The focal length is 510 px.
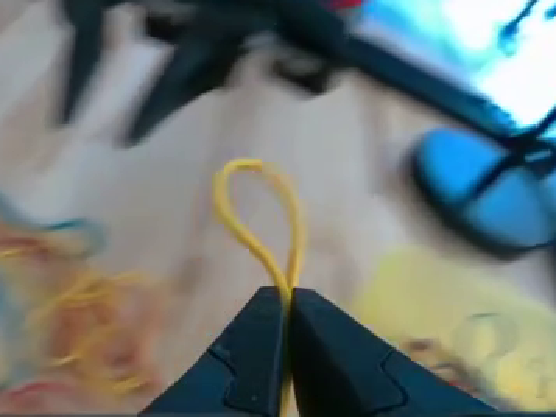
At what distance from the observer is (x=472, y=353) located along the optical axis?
13.98 inches

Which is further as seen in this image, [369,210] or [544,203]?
[544,203]

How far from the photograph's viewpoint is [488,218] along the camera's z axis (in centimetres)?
46.8

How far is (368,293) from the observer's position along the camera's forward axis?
33.3 cm

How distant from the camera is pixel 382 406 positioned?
61 mm

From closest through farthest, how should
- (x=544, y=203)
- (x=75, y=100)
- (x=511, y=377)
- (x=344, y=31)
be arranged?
(x=75, y=100), (x=344, y=31), (x=511, y=377), (x=544, y=203)

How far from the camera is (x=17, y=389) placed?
22.0cm

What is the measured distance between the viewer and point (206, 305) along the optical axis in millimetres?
299

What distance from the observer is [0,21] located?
0.385 m

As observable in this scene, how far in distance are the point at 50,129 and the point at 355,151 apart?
0.276 m

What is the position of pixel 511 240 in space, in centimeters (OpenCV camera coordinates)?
(20.6, 2.9, 46.2)

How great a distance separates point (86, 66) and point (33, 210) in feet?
0.342

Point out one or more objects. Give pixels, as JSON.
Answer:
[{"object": "yellow band", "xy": [267, 223]}]

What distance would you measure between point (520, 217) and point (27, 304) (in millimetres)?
435

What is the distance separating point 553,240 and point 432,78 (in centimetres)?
25.3

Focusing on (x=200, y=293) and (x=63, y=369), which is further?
(x=200, y=293)

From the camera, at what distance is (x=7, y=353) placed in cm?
22.8

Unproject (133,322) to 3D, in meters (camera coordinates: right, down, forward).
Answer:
(-0.078, 0.062, 0.268)
